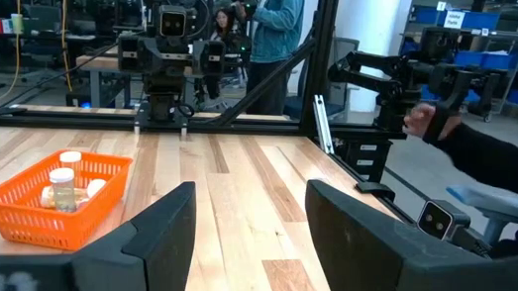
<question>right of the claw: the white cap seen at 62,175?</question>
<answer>no</answer>
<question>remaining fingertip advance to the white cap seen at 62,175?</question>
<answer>23.7 cm</answer>
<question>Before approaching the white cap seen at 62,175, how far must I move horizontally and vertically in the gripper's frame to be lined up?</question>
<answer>20.0 cm to the left, 10.9 cm down</answer>
